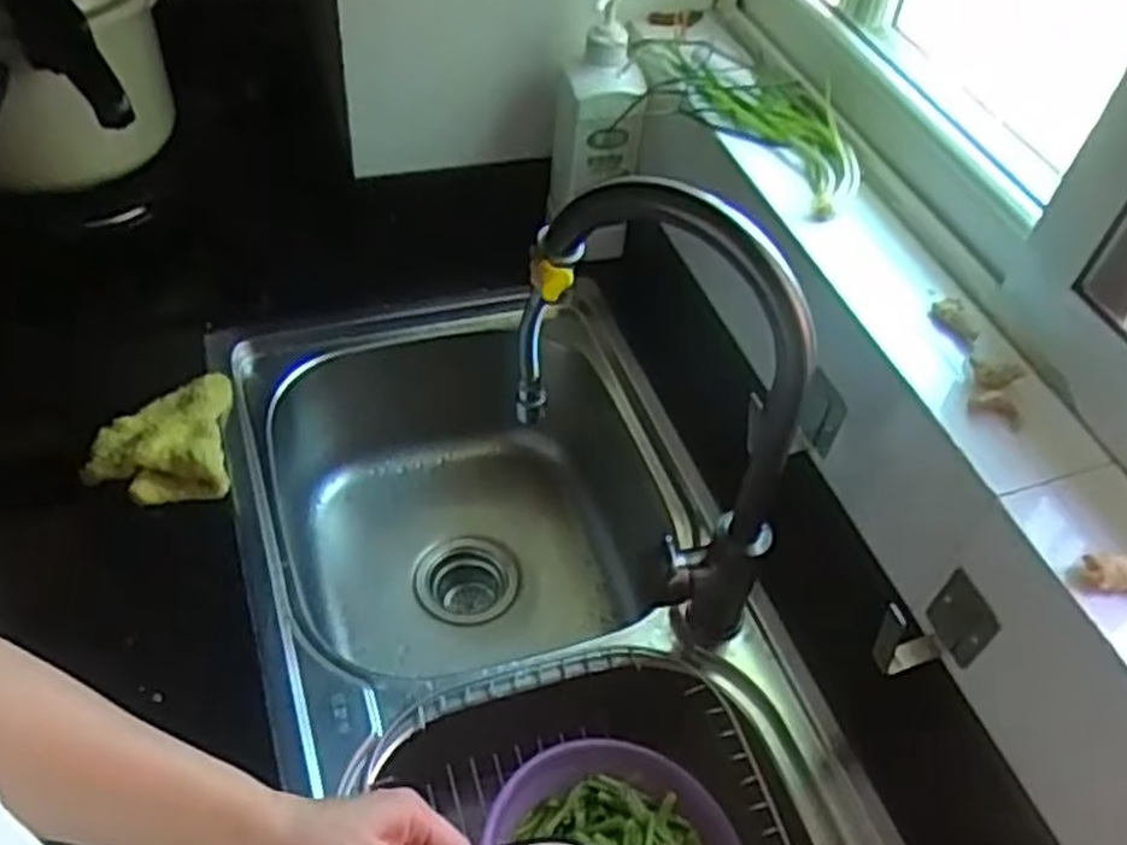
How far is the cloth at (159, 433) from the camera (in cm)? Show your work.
Endpoints: (82, 471), (229, 471)
Physical span ≈ 13.5 cm
Span in the image = 229 - 82 = 147 px
Focal length ≈ 940 px
Depth = focal length × physical span / span in the image = 940 × 13.5 / 147 = 86.3 cm
